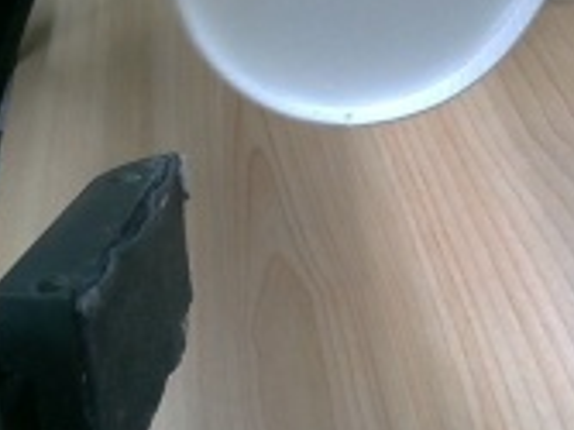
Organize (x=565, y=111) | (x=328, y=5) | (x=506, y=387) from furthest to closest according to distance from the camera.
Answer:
(x=565, y=111) > (x=506, y=387) > (x=328, y=5)

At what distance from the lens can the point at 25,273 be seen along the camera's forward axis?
76 mm

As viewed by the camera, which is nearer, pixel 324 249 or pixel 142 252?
pixel 142 252

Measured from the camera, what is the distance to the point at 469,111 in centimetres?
29.9

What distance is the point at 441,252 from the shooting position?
0.261 metres

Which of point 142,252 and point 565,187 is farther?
point 565,187

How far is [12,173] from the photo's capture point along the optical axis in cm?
36.5

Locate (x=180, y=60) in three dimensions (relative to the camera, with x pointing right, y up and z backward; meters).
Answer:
(-0.053, 0.079, -0.382)

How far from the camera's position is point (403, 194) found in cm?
28.3

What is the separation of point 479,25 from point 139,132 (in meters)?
0.270

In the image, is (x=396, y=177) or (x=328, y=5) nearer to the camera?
(x=328, y=5)

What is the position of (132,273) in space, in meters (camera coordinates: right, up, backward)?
(-0.017, -0.006, -0.083)

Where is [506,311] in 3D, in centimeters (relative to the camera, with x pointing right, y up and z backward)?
(7.2, -3.1, -24.0)

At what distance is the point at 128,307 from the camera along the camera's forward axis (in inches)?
3.27

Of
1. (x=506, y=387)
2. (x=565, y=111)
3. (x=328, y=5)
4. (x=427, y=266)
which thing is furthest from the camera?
(x=565, y=111)

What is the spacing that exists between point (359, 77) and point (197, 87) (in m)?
0.267

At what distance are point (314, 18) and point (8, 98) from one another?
352mm

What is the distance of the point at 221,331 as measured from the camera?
26.9 cm

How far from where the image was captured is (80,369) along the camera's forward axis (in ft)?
0.239

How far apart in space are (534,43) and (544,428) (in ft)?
0.571

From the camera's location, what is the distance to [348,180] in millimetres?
295

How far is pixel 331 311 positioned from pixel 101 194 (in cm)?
17.3

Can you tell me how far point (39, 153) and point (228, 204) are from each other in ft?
0.380
